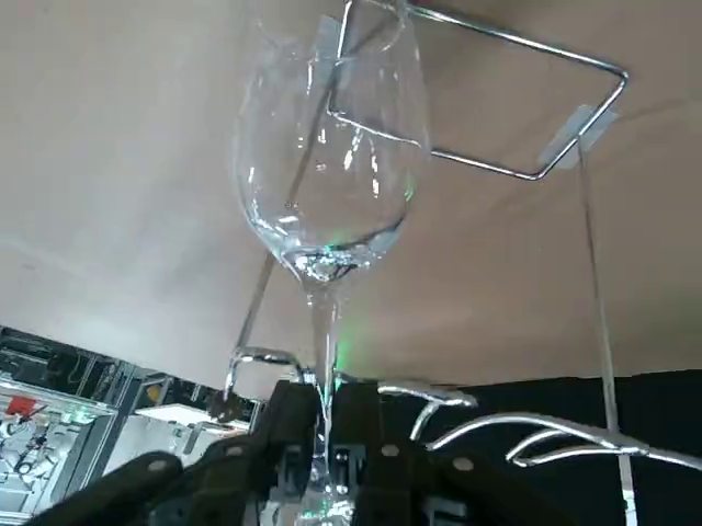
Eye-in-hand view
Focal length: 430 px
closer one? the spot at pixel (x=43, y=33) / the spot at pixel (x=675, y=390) The spot at pixel (x=43, y=33)
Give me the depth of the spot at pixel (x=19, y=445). 176.0 inches
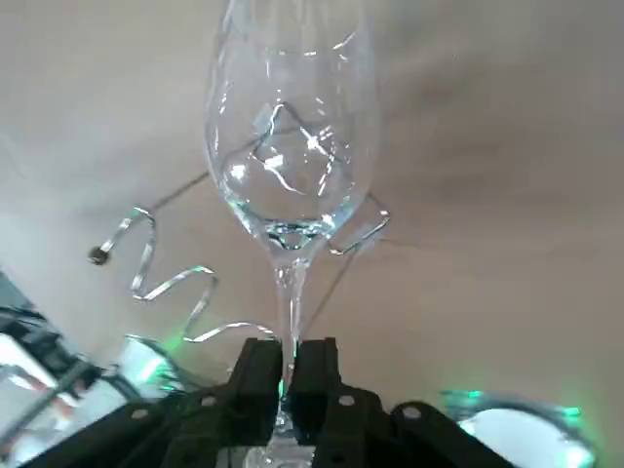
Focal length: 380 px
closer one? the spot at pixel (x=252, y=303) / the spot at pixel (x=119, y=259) The spot at pixel (x=252, y=303)
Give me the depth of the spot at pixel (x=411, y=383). 26.9 inches
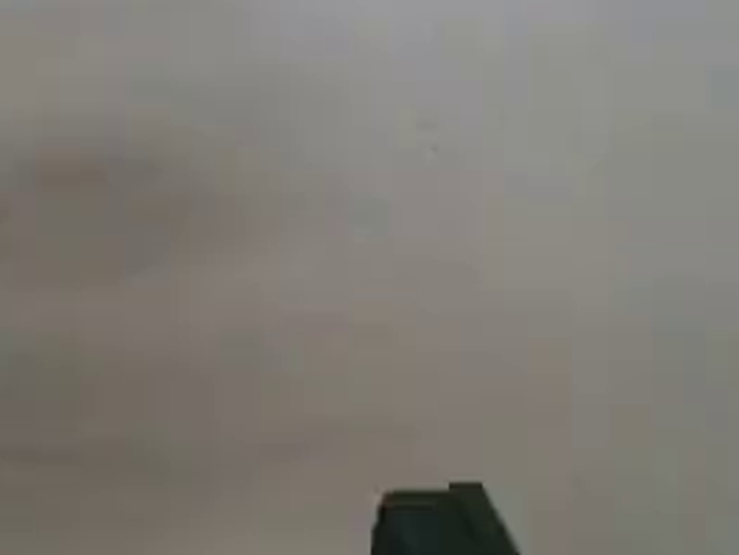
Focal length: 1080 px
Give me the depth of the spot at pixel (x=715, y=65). 23.0 inches
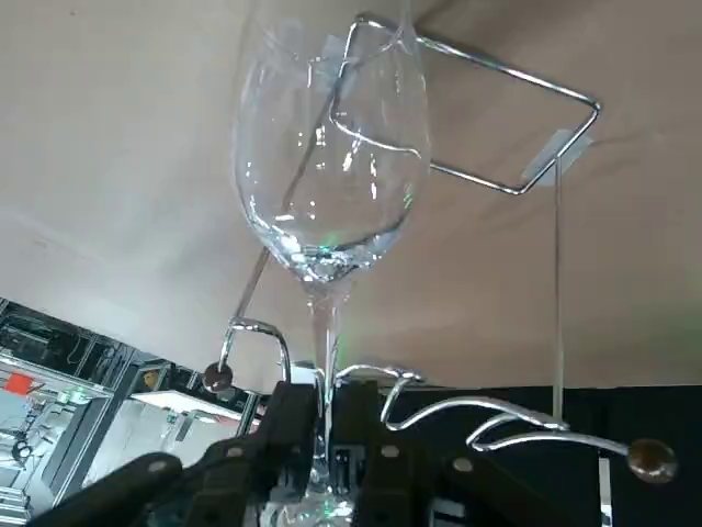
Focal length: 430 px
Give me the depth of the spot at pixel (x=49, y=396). 188.3 inches
